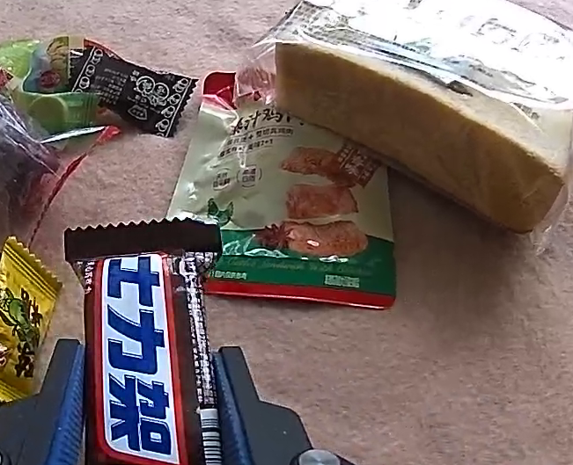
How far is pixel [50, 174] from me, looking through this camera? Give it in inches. 6.8
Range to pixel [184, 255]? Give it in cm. 13.4
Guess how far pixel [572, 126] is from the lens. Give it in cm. 14.8
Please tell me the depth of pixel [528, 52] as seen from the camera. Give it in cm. 16.5
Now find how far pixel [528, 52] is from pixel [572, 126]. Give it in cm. 3.3
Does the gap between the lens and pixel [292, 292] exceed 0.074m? Yes
